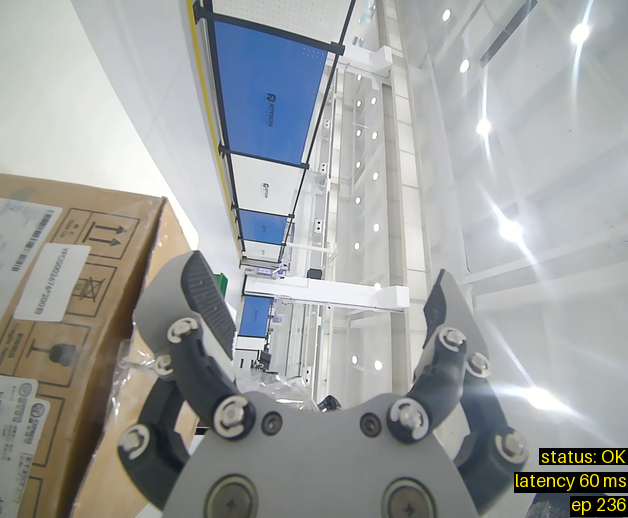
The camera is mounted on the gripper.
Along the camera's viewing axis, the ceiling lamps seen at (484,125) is 13ft out.
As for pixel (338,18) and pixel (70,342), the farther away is pixel (338,18).
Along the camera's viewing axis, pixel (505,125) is 12ft out.
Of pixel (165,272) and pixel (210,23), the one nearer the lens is pixel (165,272).
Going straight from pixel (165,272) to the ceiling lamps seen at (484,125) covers 18ft.
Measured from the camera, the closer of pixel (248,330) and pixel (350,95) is pixel (248,330).
